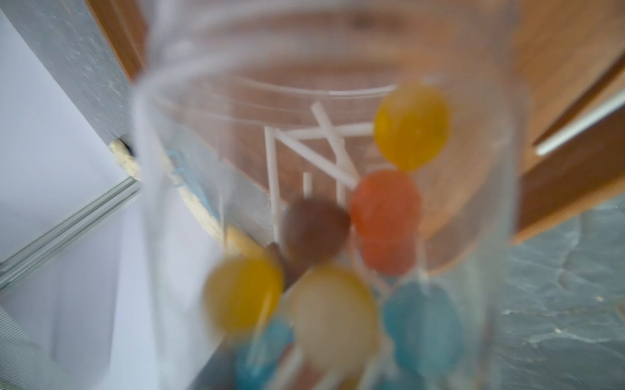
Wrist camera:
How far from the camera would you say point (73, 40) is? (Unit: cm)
19.0cm
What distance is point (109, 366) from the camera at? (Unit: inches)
16.7in
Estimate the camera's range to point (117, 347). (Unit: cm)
43.8cm
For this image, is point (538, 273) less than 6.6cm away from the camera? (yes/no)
No
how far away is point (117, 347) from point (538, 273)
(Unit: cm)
65.2cm
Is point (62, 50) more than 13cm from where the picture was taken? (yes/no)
Yes
